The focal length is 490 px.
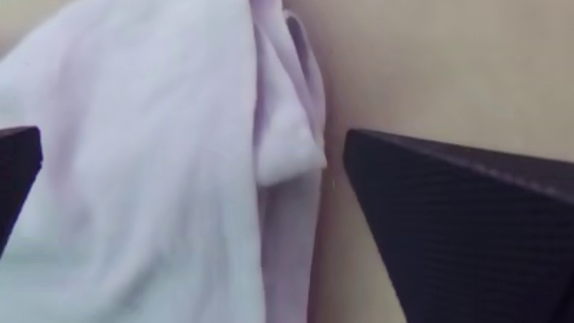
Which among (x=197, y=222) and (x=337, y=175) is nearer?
(x=197, y=222)

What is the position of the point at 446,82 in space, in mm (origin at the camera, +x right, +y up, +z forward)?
(59, 26, 174)

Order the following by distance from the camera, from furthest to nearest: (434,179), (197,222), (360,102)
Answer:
(360,102), (197,222), (434,179)

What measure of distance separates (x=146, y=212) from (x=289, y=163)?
5.3cm

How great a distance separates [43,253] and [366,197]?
14.1cm

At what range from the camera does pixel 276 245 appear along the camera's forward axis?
17.6cm

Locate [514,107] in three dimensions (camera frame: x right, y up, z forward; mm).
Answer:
(84, 14, 166)

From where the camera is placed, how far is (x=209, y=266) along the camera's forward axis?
0.16 meters

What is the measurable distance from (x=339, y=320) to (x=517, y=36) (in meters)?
0.13

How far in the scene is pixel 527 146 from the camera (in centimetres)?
16.6

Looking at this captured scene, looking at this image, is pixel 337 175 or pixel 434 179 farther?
pixel 337 175

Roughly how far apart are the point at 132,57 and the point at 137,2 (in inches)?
1.01

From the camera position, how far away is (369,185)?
0.10 m

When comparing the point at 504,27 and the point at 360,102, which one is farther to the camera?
the point at 360,102

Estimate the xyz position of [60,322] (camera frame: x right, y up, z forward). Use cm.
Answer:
(-9.2, -7.6, 19.1)

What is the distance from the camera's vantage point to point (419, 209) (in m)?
0.09

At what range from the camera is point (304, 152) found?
0.15 metres

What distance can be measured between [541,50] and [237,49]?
0.11 meters

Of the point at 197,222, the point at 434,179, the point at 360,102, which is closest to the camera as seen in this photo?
the point at 434,179

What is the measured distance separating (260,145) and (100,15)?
0.314ft

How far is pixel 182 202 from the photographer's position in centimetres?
16.1

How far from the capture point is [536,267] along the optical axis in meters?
0.06

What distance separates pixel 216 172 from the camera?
0.16 meters
